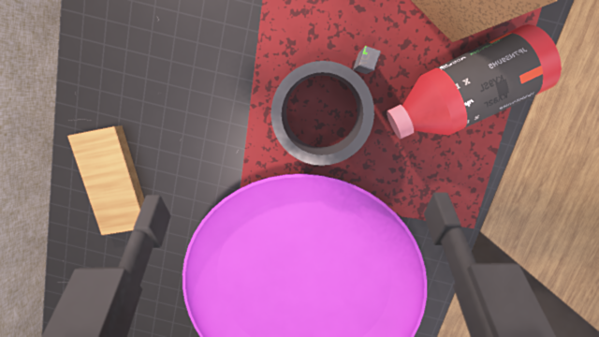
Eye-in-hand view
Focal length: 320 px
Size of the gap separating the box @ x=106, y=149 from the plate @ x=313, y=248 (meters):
0.06
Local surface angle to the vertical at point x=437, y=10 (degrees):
0
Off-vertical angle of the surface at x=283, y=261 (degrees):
90
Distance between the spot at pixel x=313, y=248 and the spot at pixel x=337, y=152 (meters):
0.13
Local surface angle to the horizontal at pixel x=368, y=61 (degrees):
1
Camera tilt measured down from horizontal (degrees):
77
